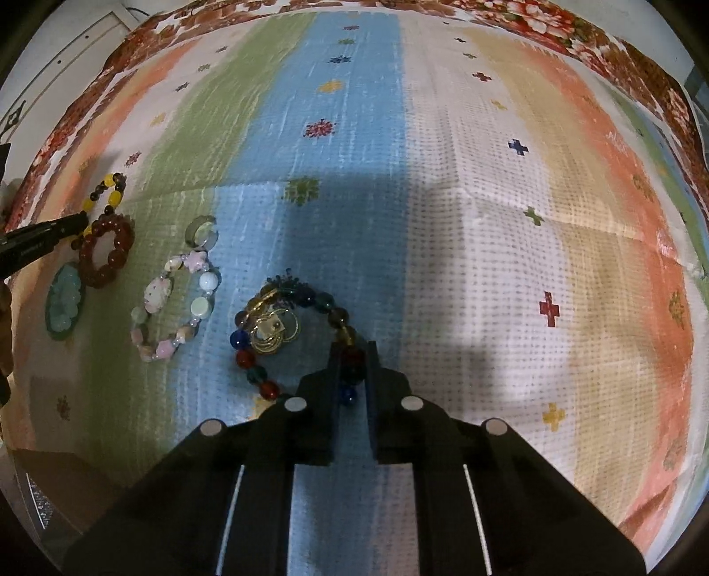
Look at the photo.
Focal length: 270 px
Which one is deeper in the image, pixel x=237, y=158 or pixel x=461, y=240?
The farther one is pixel x=237, y=158.

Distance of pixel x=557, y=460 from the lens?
Estimated at 9.1 cm.

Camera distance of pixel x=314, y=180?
It's about 14.8 cm away.

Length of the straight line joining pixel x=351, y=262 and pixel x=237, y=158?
Approximately 11.4 cm.

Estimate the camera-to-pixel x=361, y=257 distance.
Approximately 13.2 cm.

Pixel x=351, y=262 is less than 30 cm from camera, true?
yes

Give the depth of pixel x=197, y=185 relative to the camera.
15.5 cm from the camera.

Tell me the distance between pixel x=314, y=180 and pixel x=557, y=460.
It comes to 20.9 cm.

